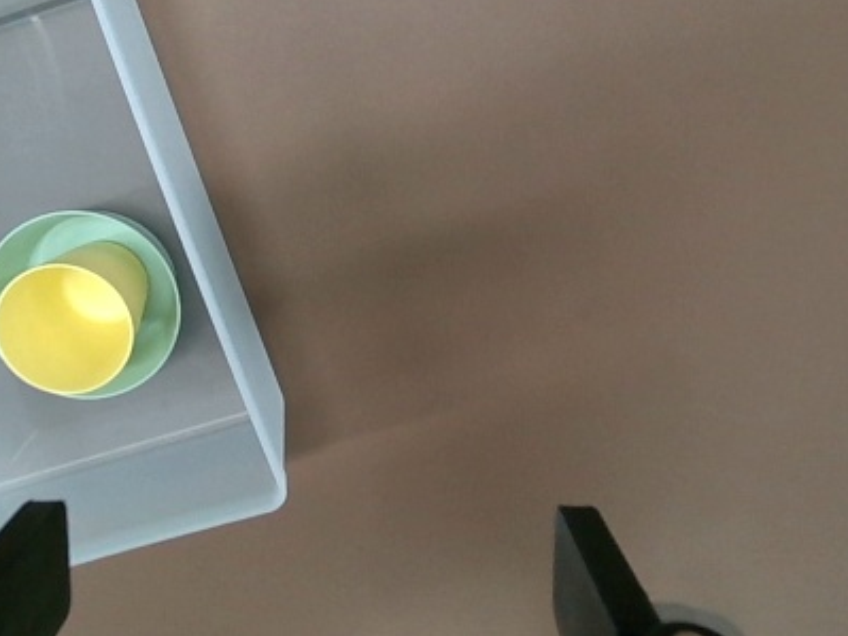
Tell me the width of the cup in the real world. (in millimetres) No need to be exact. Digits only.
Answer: 88
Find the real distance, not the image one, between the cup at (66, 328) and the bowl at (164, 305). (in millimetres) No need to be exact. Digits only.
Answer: 71
